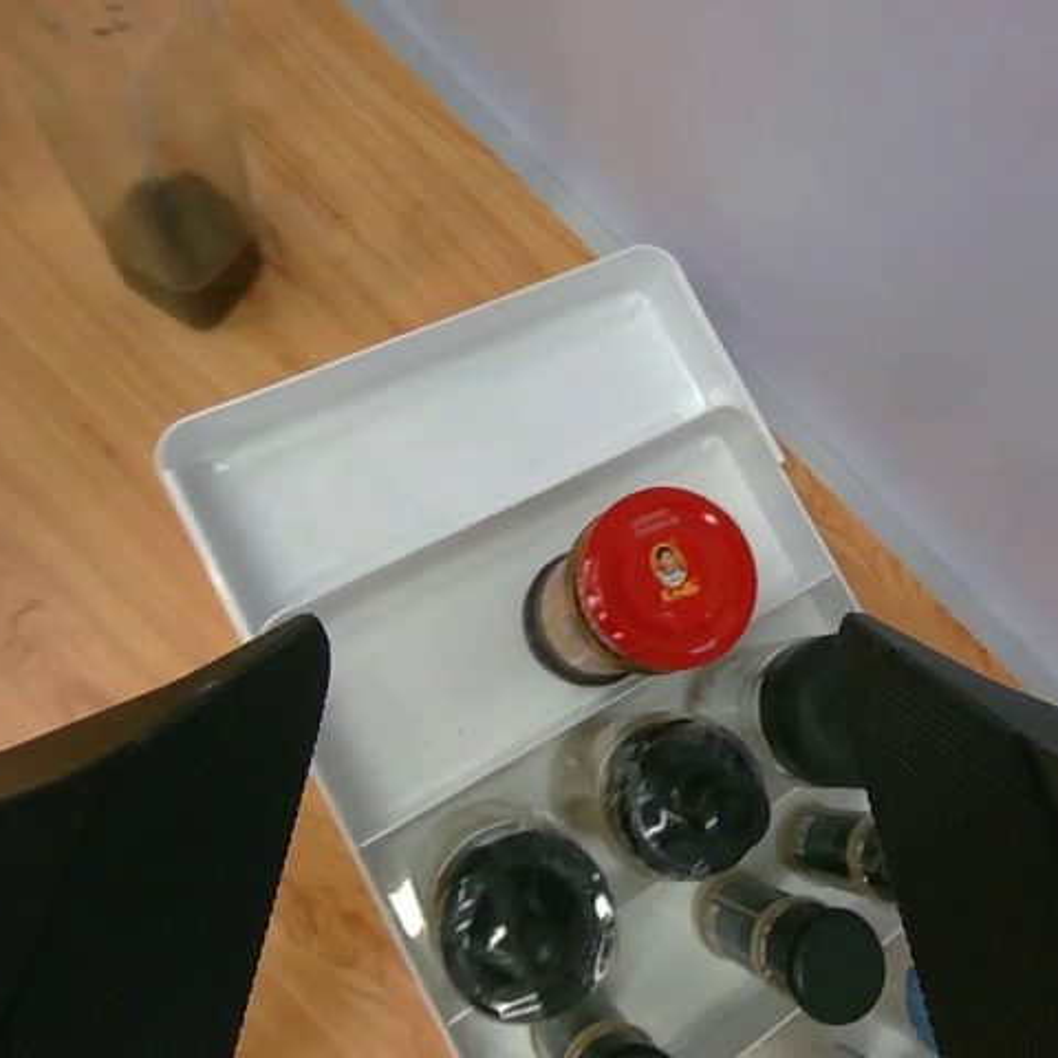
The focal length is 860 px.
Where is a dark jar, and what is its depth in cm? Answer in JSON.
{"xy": [812, 948], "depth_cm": 31.6}
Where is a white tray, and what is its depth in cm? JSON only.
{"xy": [386, 494], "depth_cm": 42.2}
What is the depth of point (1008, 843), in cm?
9.1
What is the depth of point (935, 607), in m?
0.488
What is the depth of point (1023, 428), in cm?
39.8
